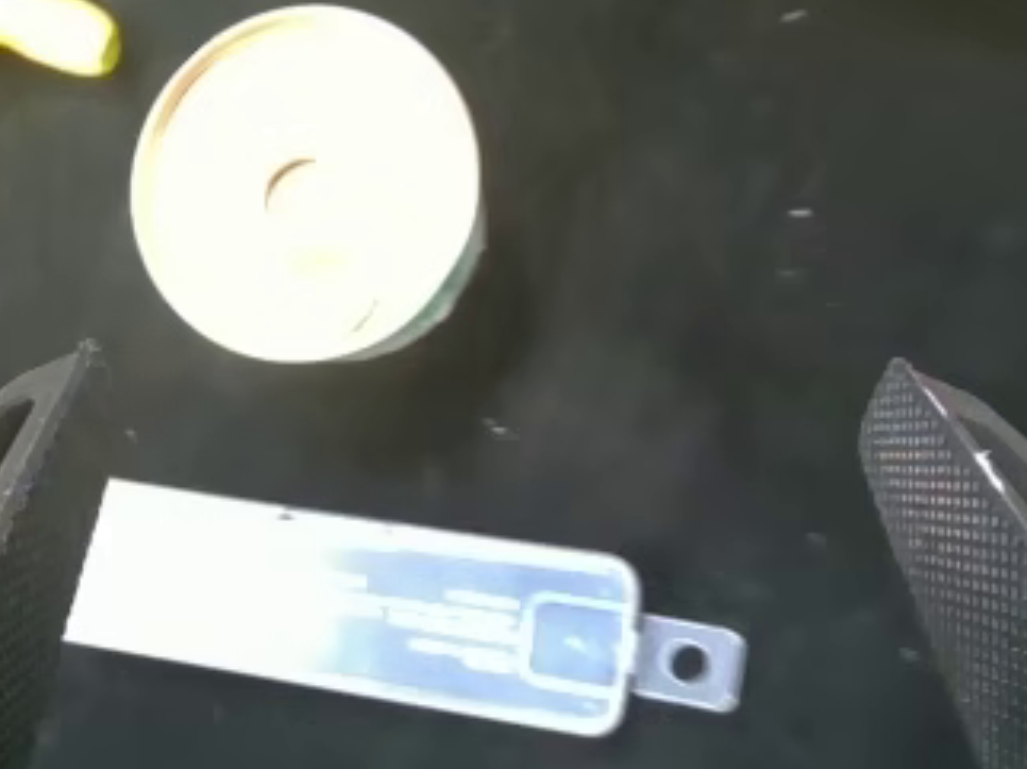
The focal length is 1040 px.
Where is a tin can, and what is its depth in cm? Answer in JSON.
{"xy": [307, 183], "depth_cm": 19.3}
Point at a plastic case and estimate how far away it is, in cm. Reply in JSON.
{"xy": [352, 601], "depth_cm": 21.2}
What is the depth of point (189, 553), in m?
0.221
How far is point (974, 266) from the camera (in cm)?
20.3
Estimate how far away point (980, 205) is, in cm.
20.3
